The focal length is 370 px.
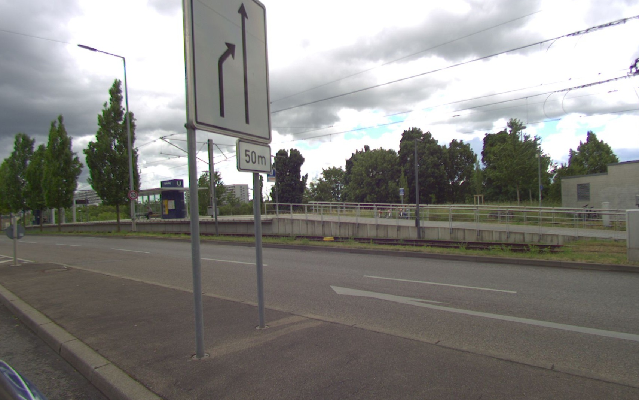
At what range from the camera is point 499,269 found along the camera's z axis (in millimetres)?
8492

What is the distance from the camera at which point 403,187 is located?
1527 inches

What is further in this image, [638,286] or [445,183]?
[445,183]

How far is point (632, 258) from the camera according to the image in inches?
354

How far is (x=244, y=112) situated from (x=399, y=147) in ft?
149

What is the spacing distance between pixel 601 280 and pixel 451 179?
40306mm

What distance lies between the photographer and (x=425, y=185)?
42.4 m

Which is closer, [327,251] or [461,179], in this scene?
[327,251]

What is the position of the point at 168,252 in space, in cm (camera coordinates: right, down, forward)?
(-565, 192, 1402)

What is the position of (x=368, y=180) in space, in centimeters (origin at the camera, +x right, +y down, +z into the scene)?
(565, -221, 4286)

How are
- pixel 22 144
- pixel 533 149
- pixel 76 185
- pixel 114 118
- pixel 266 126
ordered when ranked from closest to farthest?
pixel 266 126 → pixel 114 118 → pixel 533 149 → pixel 76 185 → pixel 22 144

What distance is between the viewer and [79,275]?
8167 millimetres

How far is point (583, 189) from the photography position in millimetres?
28312

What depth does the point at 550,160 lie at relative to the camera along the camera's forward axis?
1307 inches

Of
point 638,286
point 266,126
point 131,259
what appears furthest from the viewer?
point 131,259

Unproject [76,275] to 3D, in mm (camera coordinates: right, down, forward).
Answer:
(-5356, 1616, 8291)

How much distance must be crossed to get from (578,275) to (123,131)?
27740 mm

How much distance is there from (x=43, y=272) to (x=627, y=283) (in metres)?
12.5

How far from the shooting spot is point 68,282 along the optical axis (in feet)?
23.9

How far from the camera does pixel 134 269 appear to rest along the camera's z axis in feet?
33.1

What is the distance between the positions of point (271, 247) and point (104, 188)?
16.6m

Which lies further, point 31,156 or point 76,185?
point 31,156

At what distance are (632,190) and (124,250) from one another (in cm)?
2973
